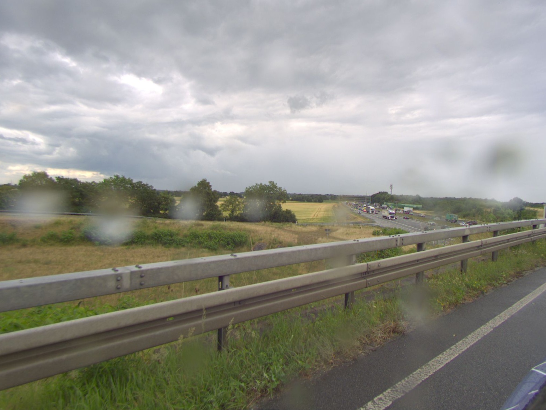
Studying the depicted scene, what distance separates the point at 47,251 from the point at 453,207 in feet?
249

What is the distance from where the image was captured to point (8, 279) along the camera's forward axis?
46.2m

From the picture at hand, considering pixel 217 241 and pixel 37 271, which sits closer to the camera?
pixel 37 271

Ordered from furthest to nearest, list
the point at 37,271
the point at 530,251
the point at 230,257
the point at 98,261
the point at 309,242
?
the point at 309,242 → the point at 230,257 → the point at 98,261 → the point at 37,271 → the point at 530,251

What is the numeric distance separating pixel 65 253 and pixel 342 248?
2107 inches

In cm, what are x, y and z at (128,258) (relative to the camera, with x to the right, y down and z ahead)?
(-2726, 961, 6379)

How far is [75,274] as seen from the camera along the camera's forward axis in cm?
4977

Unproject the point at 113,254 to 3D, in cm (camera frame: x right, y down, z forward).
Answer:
(-3175, 939, 6722)

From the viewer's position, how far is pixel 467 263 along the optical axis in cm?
805

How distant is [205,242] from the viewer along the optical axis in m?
77.8

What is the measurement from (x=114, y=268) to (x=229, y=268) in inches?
736

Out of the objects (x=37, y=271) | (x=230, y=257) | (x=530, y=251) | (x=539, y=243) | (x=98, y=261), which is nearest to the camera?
(x=530, y=251)

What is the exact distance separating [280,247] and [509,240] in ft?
213

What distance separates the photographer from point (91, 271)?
52.0m

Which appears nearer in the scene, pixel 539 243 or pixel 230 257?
pixel 539 243

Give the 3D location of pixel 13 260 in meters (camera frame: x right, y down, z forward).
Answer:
(-44.42, 9.15, 57.83)

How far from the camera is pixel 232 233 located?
259ft

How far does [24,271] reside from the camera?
5085 cm

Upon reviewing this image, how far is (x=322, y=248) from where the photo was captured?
68.5 m

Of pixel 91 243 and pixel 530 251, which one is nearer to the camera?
pixel 530 251

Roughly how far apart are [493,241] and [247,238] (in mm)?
72213

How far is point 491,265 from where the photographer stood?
7.09m

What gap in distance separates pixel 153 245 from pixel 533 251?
77.2m
